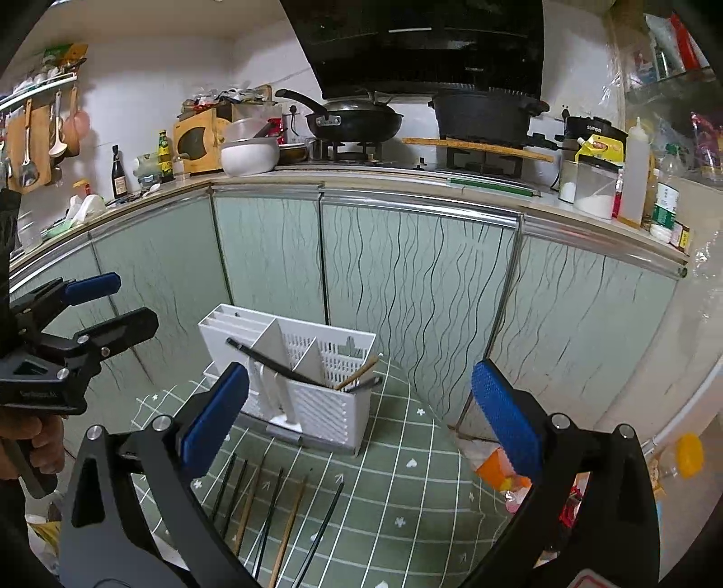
Operator: What depth does the camera see the spot at (246,150) at? Measure in inches. Just the number.
Robot: 26.7
Operator: The spot at (259,291): how much farther than the spot at (479,492)? Measure in inches. Just the number.
Robot: 23.5
Operator: The spot at (259,291) and the spot at (177,114): distance? Measure in inches. Just the number.
Robot: 41.7
Operator: Which is nearest the camera out of the spot at (305,287) and the spot at (467,211)?
Robot: spot at (467,211)
Operator: Is the spot at (412,212) nearer to the camera than the spot at (177,114), or the other way round?
Robot: spot at (412,212)
Operator: How far apart are the spot at (479,492) and the spot at (467,211) in real space, point to point? Measure in inches. Just the number.
Robot: 19.2
